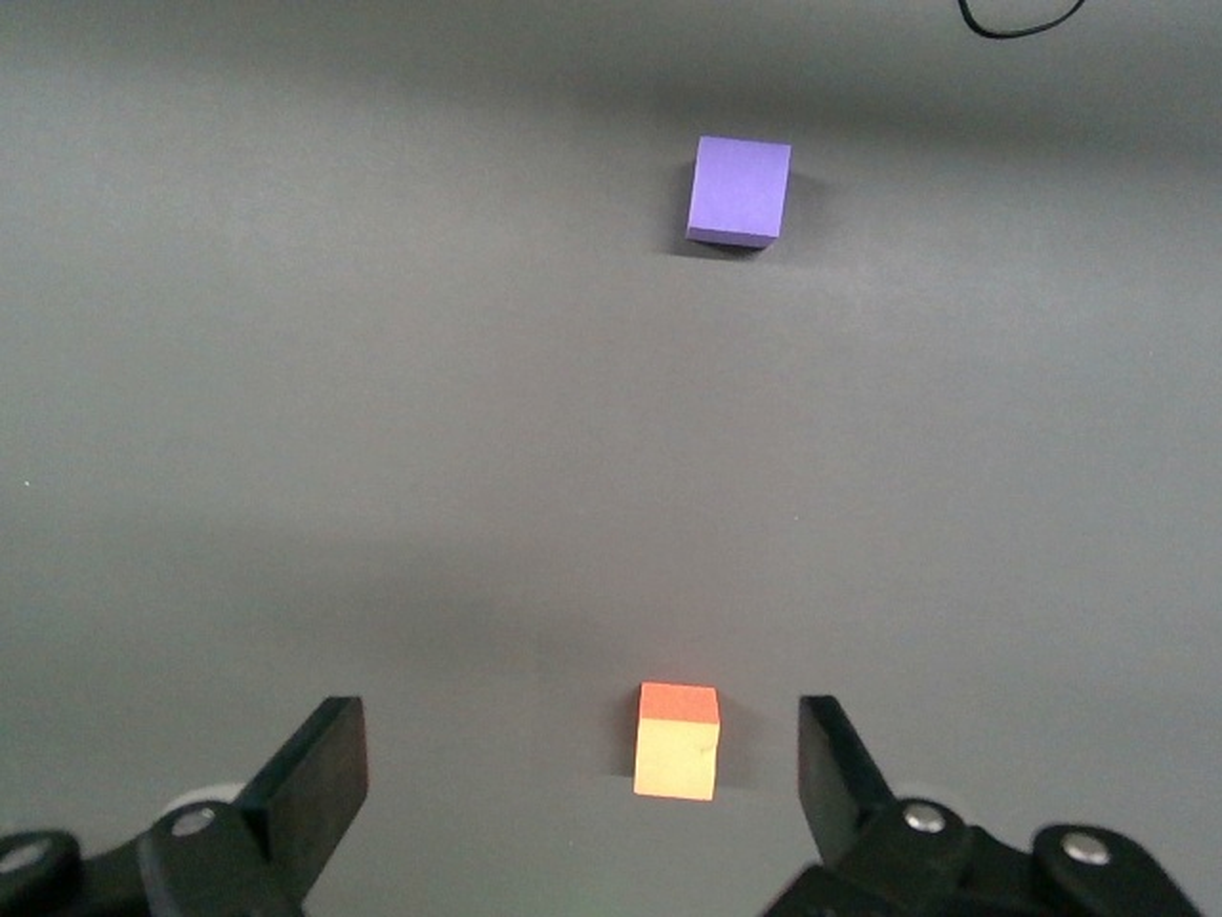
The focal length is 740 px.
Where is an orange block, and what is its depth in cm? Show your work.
Pixel: (680, 721)
Edges: (673, 797), (682, 687)
Size in the image = sqrt((682 - 673)^2 + (797 - 687)^2) = 110 px
Real size ≈ 8.2 cm
Depth = focal length * real size / size in the image = 740 * 8.2 / 110 = 55.2 cm
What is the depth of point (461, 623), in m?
0.61
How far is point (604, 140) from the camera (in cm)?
55.3
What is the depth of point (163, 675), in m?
0.64
